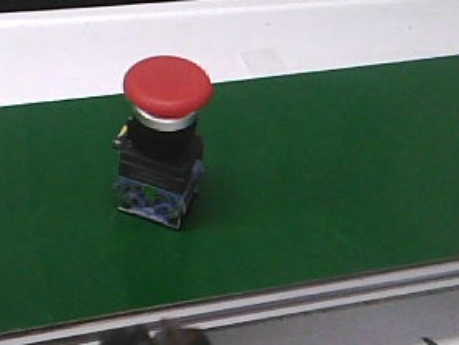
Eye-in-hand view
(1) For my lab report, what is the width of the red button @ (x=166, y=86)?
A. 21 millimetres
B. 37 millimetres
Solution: B.
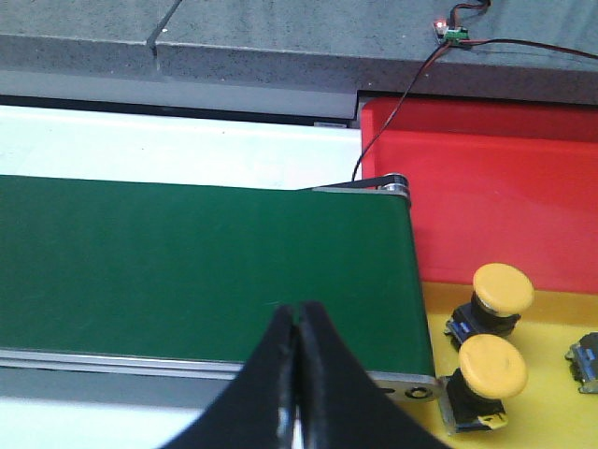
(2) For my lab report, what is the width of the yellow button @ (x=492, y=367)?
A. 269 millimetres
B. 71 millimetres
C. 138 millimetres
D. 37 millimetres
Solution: D.
